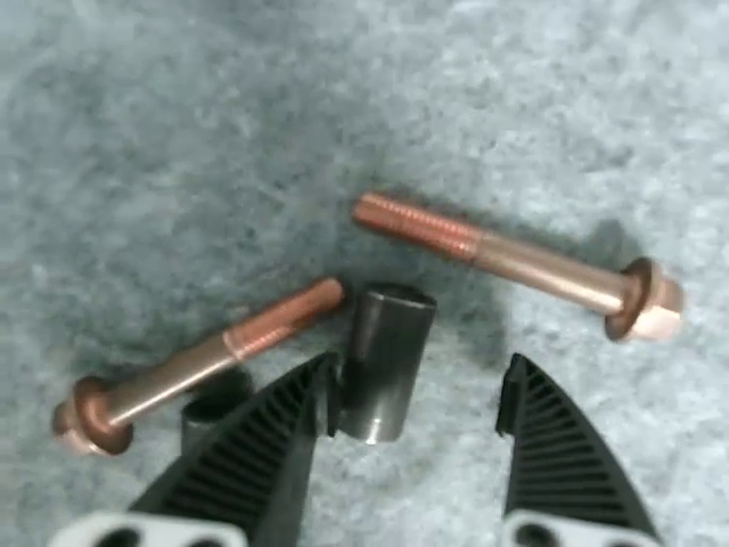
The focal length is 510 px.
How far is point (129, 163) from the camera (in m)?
0.123
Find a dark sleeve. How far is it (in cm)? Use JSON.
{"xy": [387, 362], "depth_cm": 10.9}
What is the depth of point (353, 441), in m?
0.131
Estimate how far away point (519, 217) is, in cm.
12.2
